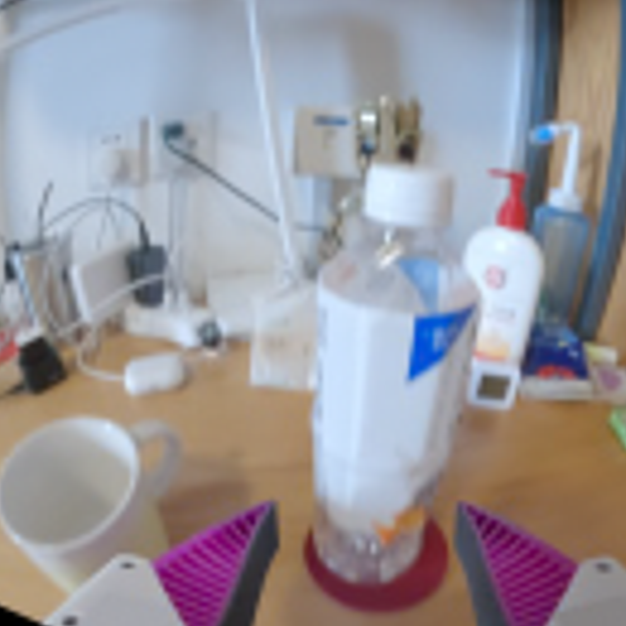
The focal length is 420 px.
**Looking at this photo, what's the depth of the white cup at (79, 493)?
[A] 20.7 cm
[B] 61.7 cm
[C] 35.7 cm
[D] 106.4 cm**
[A] 20.7 cm

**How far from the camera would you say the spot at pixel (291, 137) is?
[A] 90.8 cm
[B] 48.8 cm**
[B] 48.8 cm

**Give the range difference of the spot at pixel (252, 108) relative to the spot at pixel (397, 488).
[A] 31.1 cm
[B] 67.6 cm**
[A] 31.1 cm

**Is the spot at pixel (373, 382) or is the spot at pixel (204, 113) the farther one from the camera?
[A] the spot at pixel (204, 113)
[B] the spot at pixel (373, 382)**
[A] the spot at pixel (204, 113)

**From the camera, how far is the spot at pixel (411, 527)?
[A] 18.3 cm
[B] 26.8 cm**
[A] 18.3 cm

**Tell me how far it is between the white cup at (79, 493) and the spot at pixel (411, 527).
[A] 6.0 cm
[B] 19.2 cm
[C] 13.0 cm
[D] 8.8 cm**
[B] 19.2 cm

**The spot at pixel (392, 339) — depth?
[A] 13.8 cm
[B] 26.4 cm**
[A] 13.8 cm

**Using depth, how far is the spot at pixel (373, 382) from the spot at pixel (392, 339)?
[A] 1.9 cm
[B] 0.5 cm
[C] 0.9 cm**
[A] 1.9 cm

